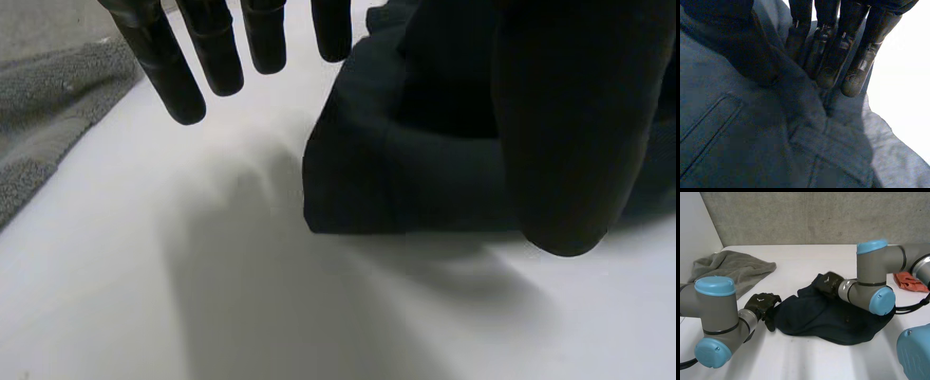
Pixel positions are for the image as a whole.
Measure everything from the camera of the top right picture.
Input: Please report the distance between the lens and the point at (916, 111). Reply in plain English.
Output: The camera depth at the point at (916, 111) is 35.6 cm.
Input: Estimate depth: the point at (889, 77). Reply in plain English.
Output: The depth of the point at (889, 77) is 36.6 cm.
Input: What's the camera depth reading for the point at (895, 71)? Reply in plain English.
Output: The point at (895, 71) has a depth from the camera of 39.8 cm.
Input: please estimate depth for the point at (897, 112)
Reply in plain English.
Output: The estimated depth of the point at (897, 112) from the camera is 31.0 cm.
